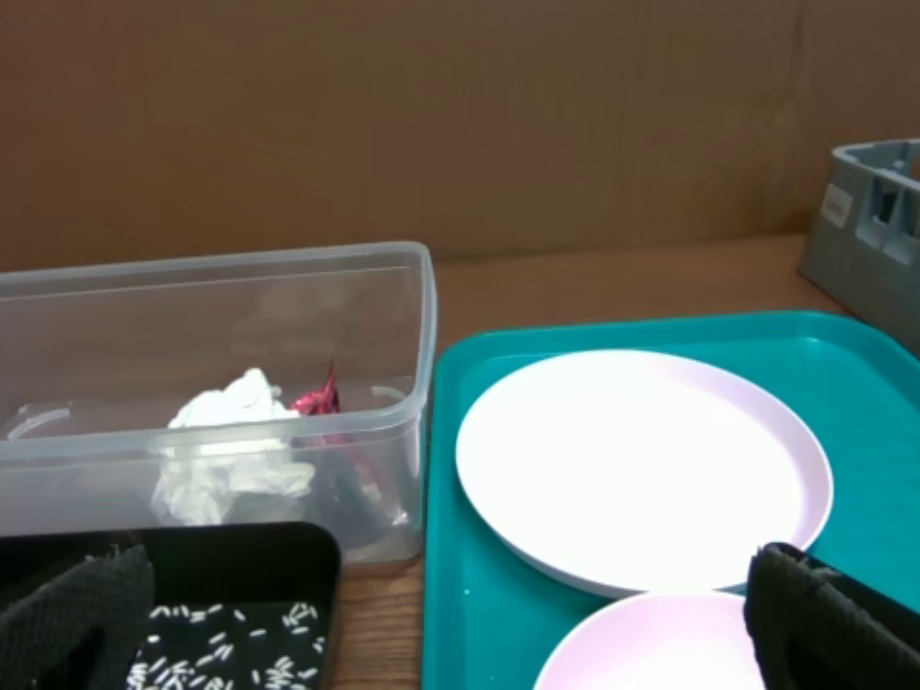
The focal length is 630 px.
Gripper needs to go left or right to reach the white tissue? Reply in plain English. Horizontally, the white tissue is offset from the gripper to the left.
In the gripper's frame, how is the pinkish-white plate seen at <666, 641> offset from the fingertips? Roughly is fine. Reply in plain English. The fingertips will meet the pinkish-white plate seen at <666, 641> after a gripper-frame move of 8 centimetres to the right, 12 centimetres down and 8 centimetres forward.
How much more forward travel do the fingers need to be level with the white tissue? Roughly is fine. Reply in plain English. Only counting the approach direction, the white tissue is forward of the fingertip plane by 13 centimetres.
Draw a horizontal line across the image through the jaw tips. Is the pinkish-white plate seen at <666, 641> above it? No.
